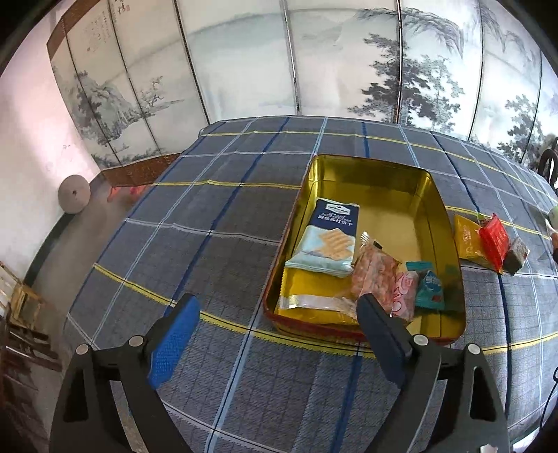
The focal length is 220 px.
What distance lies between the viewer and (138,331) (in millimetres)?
199

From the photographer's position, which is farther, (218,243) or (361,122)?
(361,122)

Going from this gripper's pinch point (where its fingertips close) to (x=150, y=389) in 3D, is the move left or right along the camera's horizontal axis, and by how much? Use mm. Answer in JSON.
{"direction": "left", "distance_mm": 39}

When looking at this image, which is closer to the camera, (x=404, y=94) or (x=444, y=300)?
(x=444, y=300)

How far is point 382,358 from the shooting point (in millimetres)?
70

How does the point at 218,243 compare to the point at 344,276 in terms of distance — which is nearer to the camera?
the point at 344,276

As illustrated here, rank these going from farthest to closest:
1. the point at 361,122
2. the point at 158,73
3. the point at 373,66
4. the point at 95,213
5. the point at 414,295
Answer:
the point at 95,213 → the point at 158,73 → the point at 373,66 → the point at 361,122 → the point at 414,295

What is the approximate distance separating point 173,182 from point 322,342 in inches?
15.70

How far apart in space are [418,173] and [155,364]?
1.119 ft

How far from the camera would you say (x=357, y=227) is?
25.8 centimetres

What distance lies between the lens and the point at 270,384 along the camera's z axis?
157 mm

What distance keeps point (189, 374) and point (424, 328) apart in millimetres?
237

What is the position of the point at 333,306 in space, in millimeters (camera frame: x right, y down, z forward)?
(46, 59, 171)

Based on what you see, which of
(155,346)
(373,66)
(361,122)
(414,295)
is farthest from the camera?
(373,66)

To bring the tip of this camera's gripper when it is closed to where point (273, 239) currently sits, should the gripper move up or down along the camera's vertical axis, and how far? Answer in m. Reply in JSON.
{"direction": "up", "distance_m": 0.032}

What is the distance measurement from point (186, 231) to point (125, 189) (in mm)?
2012

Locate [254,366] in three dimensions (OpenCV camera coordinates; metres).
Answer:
(-0.022, 0.118, 0.170)

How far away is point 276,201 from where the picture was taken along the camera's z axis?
1.011 feet

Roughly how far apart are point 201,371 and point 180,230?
0.203 metres

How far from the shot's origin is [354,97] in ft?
2.622

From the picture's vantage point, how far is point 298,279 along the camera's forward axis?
7.81 inches

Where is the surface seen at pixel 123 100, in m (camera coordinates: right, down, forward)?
(-1.026, -0.905, 0.932)

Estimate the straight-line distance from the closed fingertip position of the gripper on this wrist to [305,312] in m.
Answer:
0.057

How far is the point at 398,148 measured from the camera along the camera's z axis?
0.382 meters

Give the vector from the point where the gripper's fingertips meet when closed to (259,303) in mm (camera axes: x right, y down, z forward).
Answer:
(-19, 33, 81)

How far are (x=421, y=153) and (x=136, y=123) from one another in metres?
1.590

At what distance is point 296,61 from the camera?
0.734m
